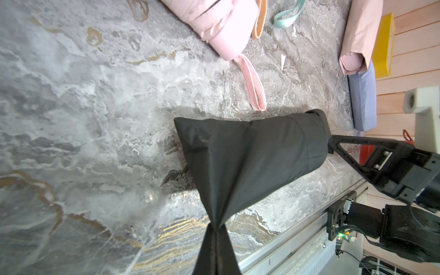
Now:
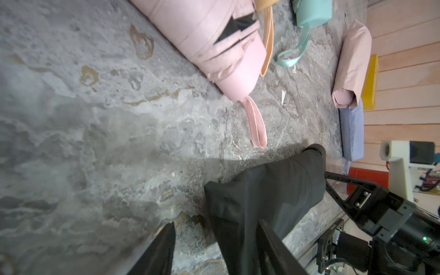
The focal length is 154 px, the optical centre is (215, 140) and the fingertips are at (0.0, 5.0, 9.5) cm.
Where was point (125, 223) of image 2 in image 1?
[137, 169]
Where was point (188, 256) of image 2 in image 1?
[196, 206]
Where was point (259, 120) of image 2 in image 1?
[256, 81]
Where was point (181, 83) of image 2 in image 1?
[177, 45]
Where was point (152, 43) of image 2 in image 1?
[146, 5]
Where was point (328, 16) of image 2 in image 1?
out of view
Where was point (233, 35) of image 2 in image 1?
out of view
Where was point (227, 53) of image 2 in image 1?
[216, 6]
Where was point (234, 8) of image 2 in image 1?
out of view
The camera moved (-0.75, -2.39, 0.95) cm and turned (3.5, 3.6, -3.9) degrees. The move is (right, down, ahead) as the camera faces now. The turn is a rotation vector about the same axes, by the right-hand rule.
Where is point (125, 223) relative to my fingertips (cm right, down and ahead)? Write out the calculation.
Match in image 1: (137, 169)
Lens distortion: small
Corrected for the turn = (137, 169) rotated by (-3.5, -3.6, 3.9) degrees = (121, 174)
Disparity in y = 174 - 223 = -49 px
Pixels from centre = 174 - 140 = 34 px
Depth = (focal length × move down - pixels from centre × move ahead) / disparity = (154 × (-2.39) - 34 × 0.95) / (-49) = (-368.06 - 32.3) / (-49) = -400.36 / (-49) = 8.2 cm
Right of the camera ≈ -4.8 cm
Down from the camera ≈ 4.1 cm
Offset = (right, down, depth) - fingertips = (-4.8, 4.1, 8.2) - (0.0, 5.0, 9.5) = (-4.8, -0.9, -1.3) cm
If I closed now, would that point be between the fingertips? maybe
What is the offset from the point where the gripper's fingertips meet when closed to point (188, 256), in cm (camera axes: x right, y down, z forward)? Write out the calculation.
Match in image 1: (196, 206)
Lens distortion: small, but non-square pixels can throw off triangulation
Estimated depth ≈ 11.7 cm
Right of the camera ≈ -2.1 cm
Down from the camera ≈ 8.2 cm
Offset = (right, down, depth) - fingertips = (-2.1, 8.2, 11.7) - (0.0, 5.0, 9.5) = (-2.1, 3.2, 2.2) cm
If I closed now, would that point be between the fingertips? no
